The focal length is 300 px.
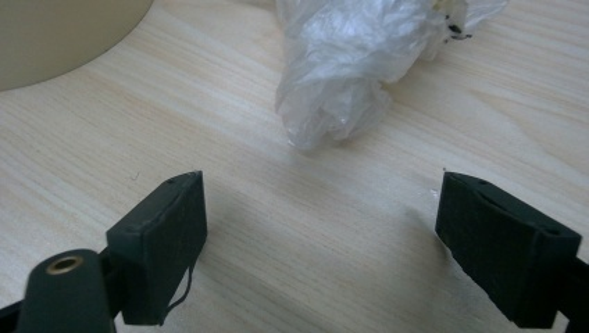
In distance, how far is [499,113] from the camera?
0.128 m

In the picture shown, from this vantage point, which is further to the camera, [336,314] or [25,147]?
[25,147]

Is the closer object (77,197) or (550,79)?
(77,197)

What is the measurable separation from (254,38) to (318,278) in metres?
0.114

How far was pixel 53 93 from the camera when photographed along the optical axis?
133mm

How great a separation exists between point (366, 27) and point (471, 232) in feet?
0.209

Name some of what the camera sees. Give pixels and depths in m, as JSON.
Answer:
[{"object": "crumpled plastic wrapper", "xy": [347, 63], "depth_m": 0.089}]

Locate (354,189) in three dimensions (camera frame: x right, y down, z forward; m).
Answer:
(0.023, 0.009, 0.113)

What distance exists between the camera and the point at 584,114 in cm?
12.7

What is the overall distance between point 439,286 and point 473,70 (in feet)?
0.325

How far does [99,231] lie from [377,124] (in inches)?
4.42

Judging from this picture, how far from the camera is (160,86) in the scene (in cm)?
13.4

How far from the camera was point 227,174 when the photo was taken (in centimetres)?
11.6

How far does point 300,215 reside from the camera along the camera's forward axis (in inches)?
4.28

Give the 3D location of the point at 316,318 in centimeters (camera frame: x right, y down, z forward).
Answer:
(0.7, 4.8, 9.5)

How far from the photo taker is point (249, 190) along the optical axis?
0.370 ft

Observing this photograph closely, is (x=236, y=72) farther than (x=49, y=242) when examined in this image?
Yes

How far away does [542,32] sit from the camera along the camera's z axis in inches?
5.85
